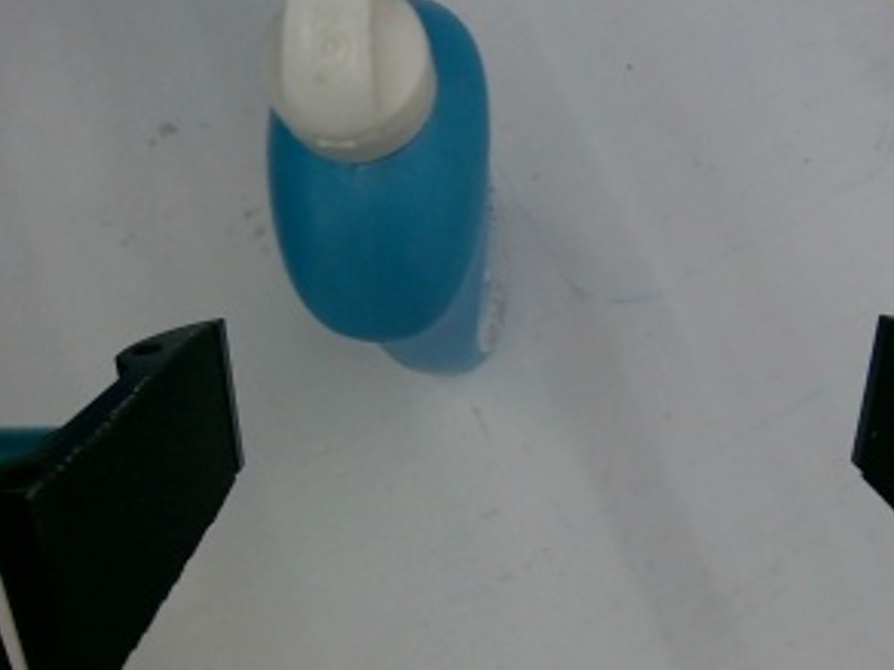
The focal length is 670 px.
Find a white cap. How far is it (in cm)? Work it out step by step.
Pixel: (350, 65)
Opposite edges: (287, 0), (413, 134)
Apparent span = √((413 - 287)² + (134 - 0)²) = 184 px
Physical span ≈ 3.3 cm
Distance from the camera = focal length × physical span / apparent span = 670 × 3.3 / 184 = 12.0 cm
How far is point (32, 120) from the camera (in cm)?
34.1
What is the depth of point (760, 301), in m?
0.300
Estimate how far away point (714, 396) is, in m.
0.295
